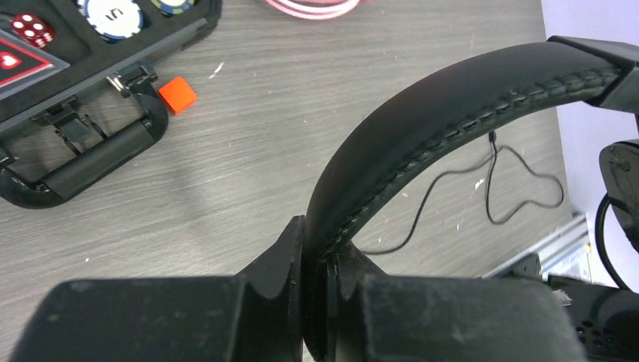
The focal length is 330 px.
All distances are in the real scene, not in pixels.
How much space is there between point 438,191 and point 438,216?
0.130 ft

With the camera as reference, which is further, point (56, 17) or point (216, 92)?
point (216, 92)

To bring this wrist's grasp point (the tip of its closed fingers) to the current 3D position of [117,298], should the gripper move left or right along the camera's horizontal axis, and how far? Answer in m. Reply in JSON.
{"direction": "left", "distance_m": 0.018}

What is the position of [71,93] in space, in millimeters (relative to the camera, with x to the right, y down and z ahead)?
(-189, -68, 245)

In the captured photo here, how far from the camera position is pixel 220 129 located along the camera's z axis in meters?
0.349

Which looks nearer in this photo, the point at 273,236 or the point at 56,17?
the point at 56,17

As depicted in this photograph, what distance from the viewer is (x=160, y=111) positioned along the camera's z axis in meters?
0.299

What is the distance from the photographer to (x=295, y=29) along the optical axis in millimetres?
392

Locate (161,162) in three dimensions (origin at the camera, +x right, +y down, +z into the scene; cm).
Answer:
(-15.6, -2.0, 32.1)

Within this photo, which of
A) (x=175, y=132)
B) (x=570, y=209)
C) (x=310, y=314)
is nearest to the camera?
(x=310, y=314)

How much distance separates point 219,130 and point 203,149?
27mm

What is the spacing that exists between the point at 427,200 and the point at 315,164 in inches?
7.78

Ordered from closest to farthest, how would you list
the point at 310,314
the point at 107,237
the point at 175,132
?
the point at 310,314, the point at 107,237, the point at 175,132

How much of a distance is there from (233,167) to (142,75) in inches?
4.83

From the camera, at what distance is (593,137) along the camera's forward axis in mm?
650

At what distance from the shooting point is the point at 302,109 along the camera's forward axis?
0.395 m

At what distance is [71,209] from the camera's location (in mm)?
286

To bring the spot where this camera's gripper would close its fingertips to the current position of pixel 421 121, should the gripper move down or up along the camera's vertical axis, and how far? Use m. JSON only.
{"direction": "up", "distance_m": 0.032}

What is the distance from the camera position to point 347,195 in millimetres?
83

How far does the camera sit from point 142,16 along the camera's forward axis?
0.888 feet

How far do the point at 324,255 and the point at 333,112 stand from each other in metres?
0.343

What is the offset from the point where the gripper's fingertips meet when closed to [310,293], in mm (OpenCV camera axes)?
(0, 11, -64)

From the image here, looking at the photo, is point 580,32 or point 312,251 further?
point 580,32

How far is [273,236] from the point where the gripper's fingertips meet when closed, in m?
0.236

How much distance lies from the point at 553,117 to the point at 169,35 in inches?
28.75

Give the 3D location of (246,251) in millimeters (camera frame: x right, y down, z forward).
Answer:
(-81, 76, 360)

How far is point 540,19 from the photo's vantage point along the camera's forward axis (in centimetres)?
65.2
